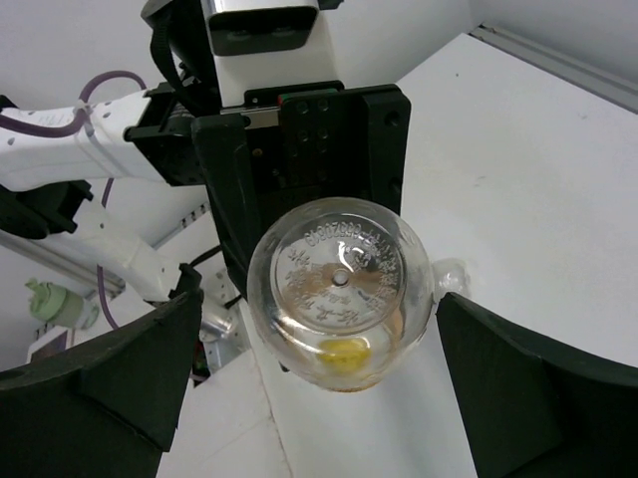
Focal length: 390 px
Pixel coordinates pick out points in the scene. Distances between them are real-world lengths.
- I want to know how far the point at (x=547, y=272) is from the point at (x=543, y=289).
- Roughly 25mm.
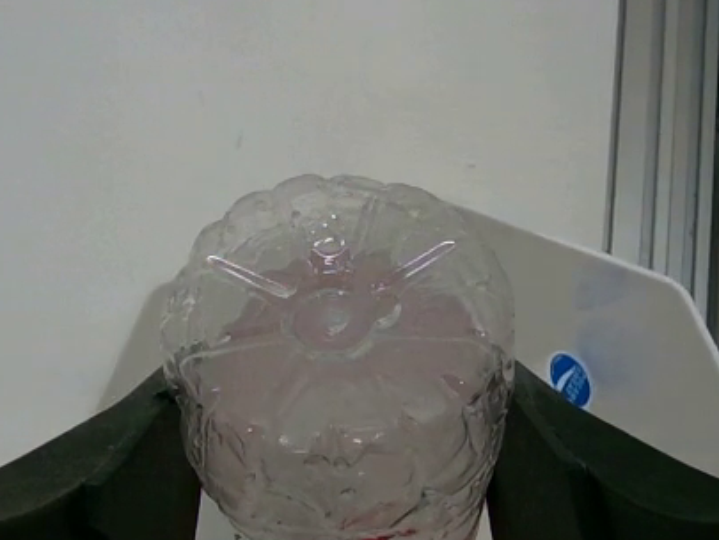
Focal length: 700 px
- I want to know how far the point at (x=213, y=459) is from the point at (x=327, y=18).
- Roughly 477mm.
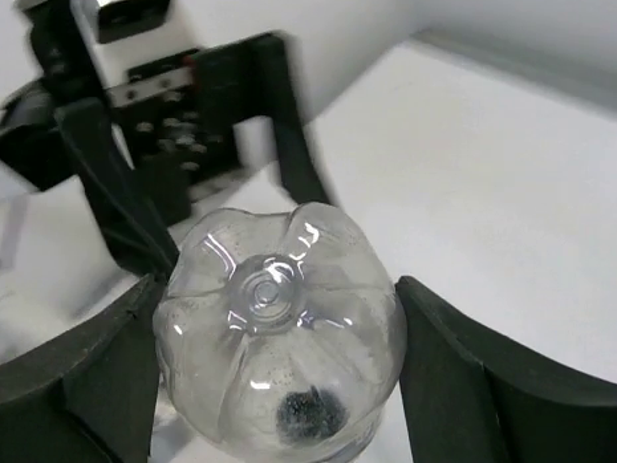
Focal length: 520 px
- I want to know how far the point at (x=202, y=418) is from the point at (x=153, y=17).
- Roughly 197mm.
